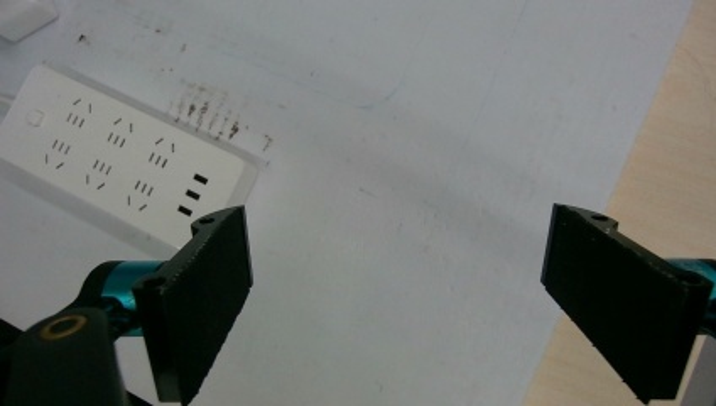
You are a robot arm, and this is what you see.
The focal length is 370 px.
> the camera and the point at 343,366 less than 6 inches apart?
No.
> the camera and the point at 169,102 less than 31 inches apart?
Yes.
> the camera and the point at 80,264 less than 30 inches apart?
Yes.
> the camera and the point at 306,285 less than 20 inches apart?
Yes.
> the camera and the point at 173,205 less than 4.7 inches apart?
No.
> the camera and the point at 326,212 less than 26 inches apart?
Yes.
